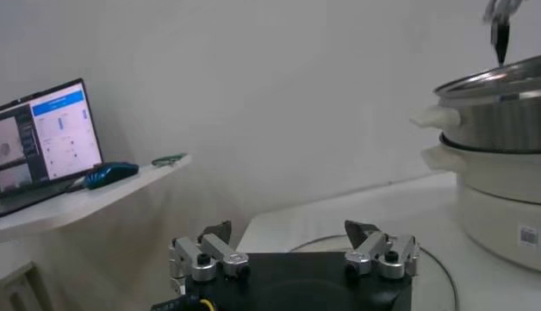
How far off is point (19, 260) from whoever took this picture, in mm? 1031 millimeters
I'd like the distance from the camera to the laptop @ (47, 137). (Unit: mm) 780 millimeters
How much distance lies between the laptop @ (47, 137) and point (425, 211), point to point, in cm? 95.2 centimeters
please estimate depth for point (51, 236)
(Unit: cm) 97.8 centimeters
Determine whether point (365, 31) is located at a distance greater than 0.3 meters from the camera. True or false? true
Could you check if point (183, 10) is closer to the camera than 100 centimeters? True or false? true
